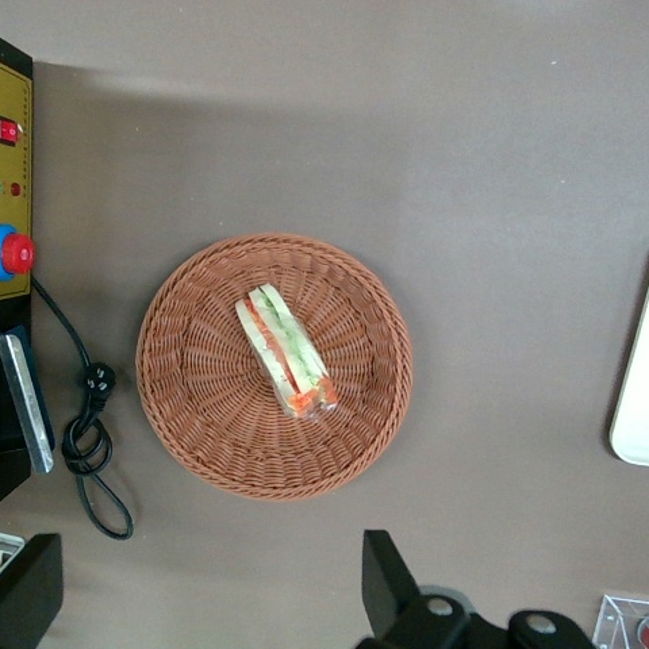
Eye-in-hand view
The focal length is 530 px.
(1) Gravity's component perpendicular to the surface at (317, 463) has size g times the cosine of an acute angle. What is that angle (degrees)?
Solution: 53
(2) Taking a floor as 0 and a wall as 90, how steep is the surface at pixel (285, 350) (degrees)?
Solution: 50
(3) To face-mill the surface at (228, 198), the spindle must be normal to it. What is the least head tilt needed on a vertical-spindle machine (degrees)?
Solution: 0
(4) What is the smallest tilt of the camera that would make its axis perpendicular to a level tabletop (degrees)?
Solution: 10
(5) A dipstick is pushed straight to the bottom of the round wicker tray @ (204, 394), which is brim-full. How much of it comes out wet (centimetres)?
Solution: 4.5
